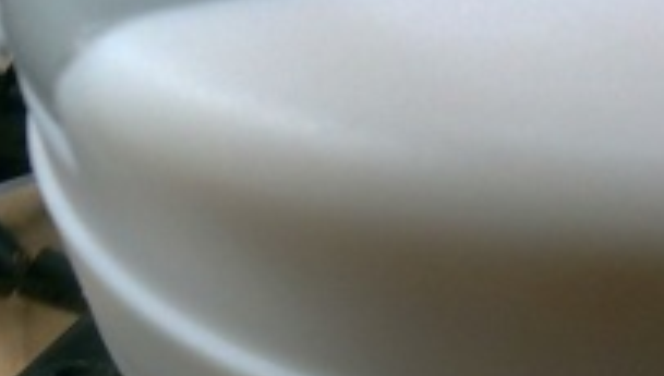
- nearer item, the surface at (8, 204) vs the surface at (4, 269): surface at (4, 269)
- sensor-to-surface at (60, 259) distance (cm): 30.7
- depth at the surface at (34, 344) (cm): 31.4
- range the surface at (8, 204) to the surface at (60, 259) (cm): 9.6
